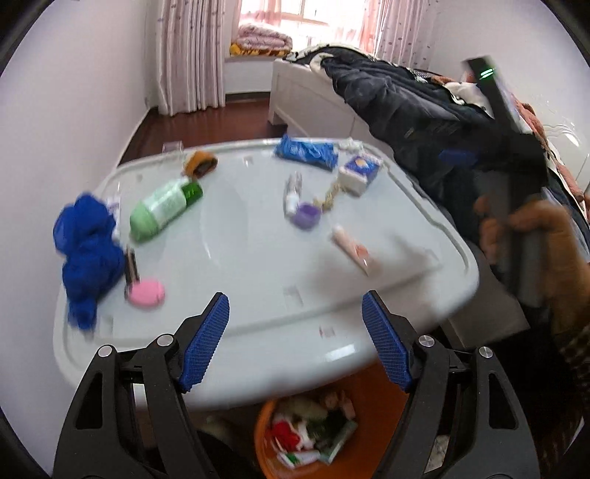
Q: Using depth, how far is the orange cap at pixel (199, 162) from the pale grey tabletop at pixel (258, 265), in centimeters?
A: 21.2 cm
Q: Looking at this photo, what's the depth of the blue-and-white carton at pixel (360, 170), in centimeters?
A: 38.0 cm
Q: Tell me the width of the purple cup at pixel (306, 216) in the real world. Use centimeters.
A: 3.5 cm
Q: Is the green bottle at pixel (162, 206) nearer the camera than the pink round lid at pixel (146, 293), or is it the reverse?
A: the pink round lid
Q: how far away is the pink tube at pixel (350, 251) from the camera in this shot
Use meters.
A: 0.288 m
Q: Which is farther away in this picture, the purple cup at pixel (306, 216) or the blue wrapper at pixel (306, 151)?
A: the blue wrapper
